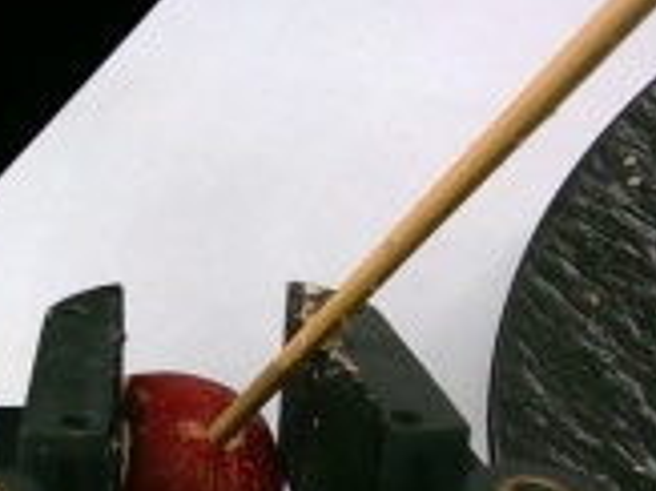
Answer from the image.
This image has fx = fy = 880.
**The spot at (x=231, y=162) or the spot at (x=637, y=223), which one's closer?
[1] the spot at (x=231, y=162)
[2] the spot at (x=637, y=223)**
2

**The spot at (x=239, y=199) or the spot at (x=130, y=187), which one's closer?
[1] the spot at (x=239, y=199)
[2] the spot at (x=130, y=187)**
1

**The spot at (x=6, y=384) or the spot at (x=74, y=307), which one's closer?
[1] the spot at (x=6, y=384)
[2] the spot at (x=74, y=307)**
2

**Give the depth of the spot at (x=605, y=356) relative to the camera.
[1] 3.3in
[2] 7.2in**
2

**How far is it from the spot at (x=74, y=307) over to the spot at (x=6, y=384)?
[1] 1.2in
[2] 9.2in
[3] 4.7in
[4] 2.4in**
2

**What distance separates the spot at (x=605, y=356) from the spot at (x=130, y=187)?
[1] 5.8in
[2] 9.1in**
2

